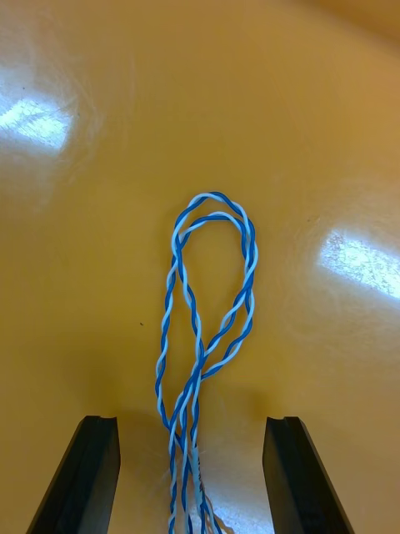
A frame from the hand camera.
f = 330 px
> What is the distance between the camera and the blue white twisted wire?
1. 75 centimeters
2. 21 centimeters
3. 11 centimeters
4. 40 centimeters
3
